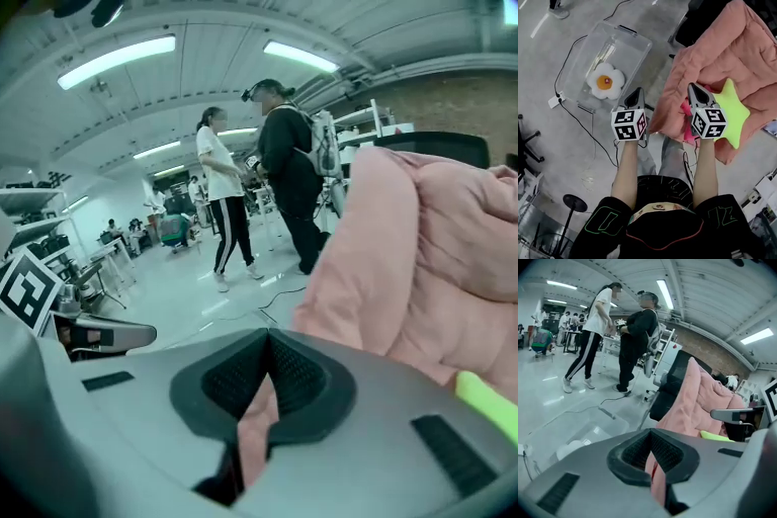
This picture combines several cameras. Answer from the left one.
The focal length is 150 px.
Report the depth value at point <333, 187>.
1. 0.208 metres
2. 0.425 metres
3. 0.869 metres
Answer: 3
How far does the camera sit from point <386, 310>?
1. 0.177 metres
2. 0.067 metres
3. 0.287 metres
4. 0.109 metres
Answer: 1
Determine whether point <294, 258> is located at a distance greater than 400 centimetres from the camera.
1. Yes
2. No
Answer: 2
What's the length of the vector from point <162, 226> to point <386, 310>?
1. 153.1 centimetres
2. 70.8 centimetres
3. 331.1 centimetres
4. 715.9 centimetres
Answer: 3
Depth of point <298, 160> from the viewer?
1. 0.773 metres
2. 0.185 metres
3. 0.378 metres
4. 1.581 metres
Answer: 1
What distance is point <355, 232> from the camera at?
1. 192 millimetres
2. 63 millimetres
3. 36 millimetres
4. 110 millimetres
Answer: 1
